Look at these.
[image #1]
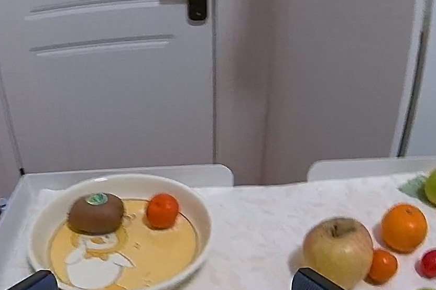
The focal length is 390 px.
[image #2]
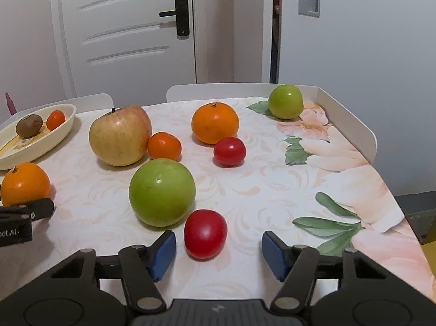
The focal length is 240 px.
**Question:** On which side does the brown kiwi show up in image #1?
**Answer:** left

